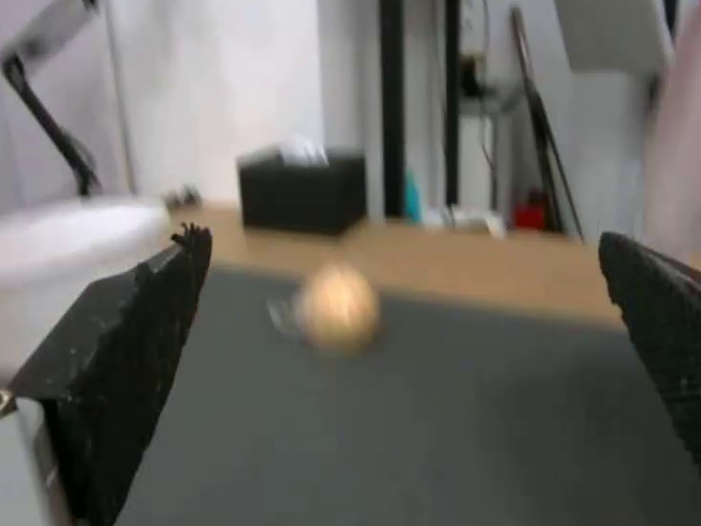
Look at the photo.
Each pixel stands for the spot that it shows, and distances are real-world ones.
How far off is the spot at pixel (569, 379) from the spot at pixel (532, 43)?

About 258.2 centimetres.

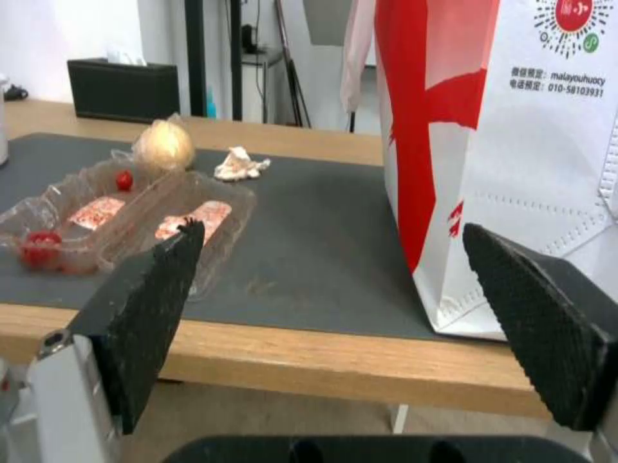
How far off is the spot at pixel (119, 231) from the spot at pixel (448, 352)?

About 32.7 centimetres.

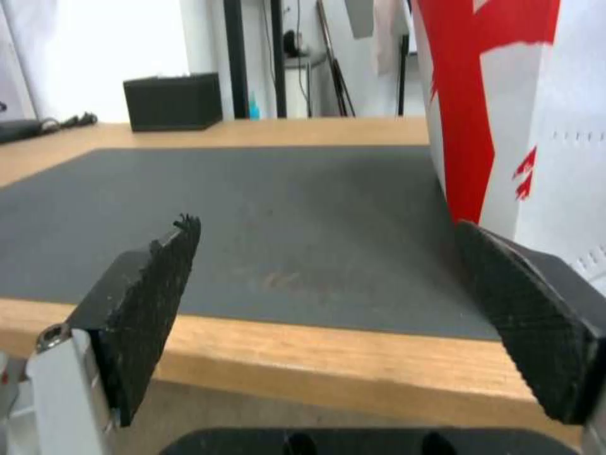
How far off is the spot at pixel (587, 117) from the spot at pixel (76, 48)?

About 114.3 centimetres.

